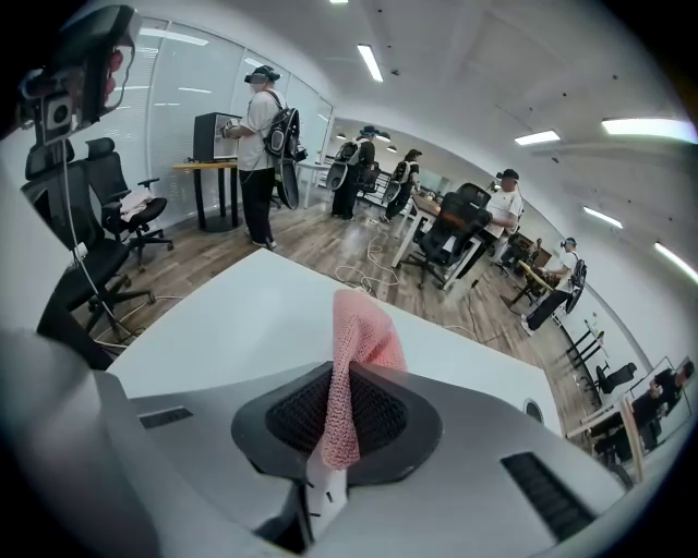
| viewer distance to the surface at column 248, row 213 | 1.32 m |
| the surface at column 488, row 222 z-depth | 1.24 m |
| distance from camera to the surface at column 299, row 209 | 2.68 m |
